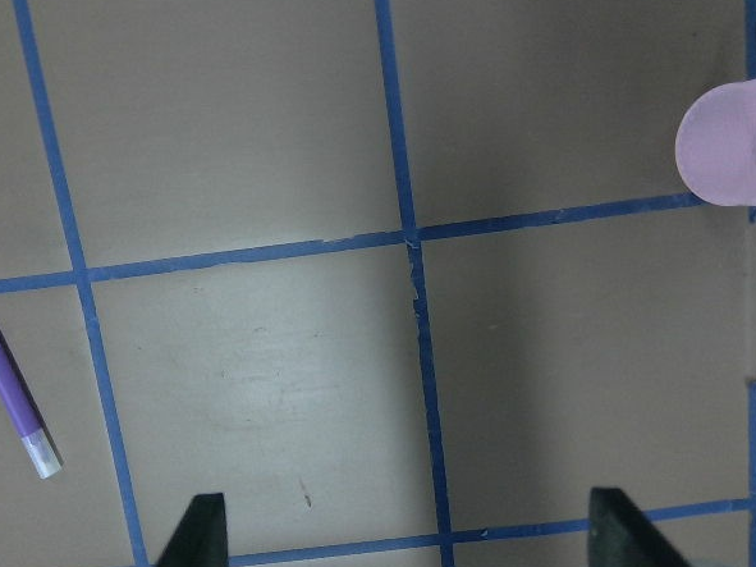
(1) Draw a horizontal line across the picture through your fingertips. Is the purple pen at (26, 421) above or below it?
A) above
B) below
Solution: A) above
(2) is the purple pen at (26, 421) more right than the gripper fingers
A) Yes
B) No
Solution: B) No
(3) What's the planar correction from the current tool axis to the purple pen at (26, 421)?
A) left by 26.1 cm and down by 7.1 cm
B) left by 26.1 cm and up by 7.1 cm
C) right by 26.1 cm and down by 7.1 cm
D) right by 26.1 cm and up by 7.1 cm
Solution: A) left by 26.1 cm and down by 7.1 cm
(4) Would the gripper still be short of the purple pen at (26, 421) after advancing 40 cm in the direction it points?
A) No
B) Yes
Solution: A) No
